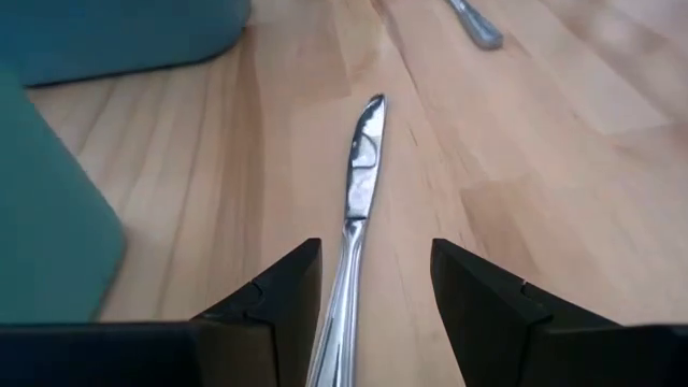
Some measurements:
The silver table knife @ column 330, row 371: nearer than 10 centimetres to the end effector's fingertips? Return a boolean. True
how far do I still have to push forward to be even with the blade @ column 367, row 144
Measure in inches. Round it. The blade @ column 367, row 144: 5 inches.
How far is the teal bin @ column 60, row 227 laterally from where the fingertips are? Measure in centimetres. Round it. It comes to 13 centimetres to the left.
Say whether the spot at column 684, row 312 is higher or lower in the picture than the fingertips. In the picture, the spot at column 684, row 312 appears lower than the fingertips.
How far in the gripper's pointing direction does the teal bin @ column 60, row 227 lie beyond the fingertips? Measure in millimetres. Estimated 34 millimetres.
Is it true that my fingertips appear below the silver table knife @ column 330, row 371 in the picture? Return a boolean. False.
